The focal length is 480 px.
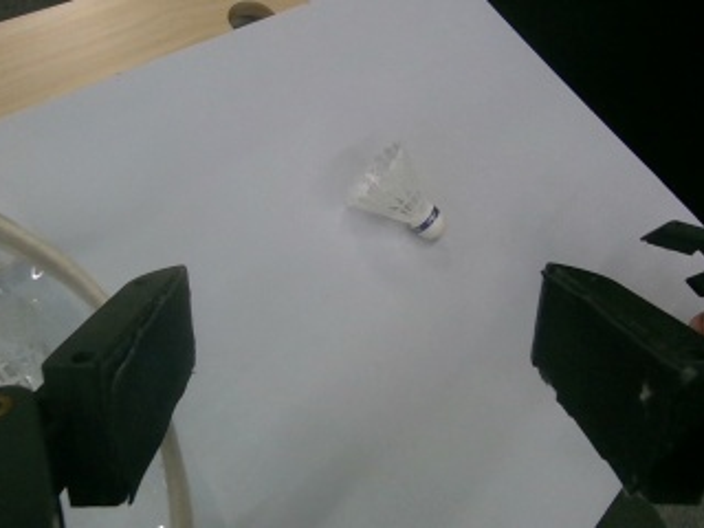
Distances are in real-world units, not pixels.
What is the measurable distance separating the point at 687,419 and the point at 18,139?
403 mm

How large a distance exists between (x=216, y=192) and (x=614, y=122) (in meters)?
0.475

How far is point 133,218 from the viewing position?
334 mm

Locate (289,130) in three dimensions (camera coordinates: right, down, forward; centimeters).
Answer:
(-5.4, -11.3, 40.3)

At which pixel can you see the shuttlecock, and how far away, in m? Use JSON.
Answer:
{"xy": [401, 192], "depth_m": 0.365}

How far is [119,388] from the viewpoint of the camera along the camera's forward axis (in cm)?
6.6

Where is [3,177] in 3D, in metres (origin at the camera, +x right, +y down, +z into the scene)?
(-0.244, -0.061, 0.314)

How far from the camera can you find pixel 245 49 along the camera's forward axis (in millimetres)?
418

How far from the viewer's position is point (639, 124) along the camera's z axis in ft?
1.951

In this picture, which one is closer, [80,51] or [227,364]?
[227,364]

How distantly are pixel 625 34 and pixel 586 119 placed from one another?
0.686 ft

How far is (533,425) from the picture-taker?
0.377m

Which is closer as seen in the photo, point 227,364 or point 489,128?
point 227,364

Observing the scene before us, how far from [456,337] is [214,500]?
211 millimetres

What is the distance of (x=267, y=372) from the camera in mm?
327

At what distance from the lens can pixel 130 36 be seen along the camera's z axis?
40.7 centimetres

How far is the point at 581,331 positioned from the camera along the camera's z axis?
8.4 cm

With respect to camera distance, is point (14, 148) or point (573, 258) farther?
point (573, 258)
